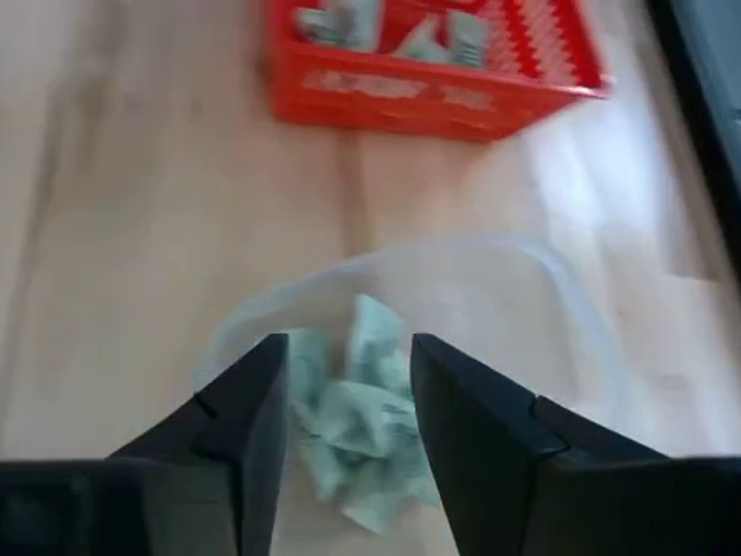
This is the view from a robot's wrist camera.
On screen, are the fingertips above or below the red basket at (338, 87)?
below

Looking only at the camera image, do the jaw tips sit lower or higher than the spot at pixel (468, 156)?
lower

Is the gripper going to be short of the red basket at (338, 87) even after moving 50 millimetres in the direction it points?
yes

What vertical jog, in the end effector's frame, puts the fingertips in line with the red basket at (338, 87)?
up by 55 millimetres

